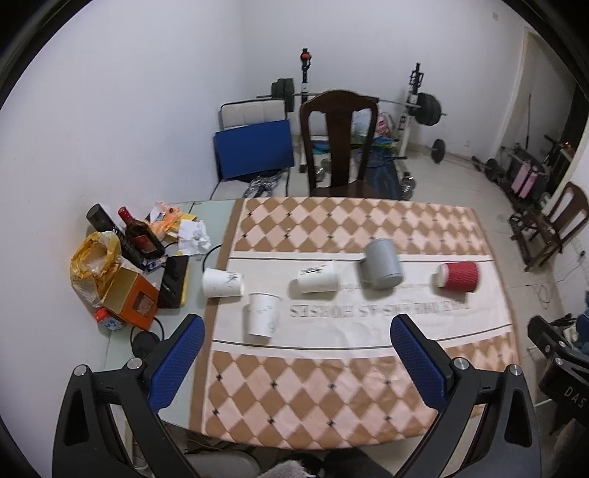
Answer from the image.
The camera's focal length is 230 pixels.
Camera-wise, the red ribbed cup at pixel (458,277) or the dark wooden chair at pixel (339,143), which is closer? The red ribbed cup
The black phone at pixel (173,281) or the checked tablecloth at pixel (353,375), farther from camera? The black phone
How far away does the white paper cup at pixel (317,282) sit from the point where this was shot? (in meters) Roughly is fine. 0.48m
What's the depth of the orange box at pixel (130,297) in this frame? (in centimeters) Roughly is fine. 41cm
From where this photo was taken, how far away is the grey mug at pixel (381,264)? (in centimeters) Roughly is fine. 48cm
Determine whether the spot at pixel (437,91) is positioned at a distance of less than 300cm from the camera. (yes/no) Yes
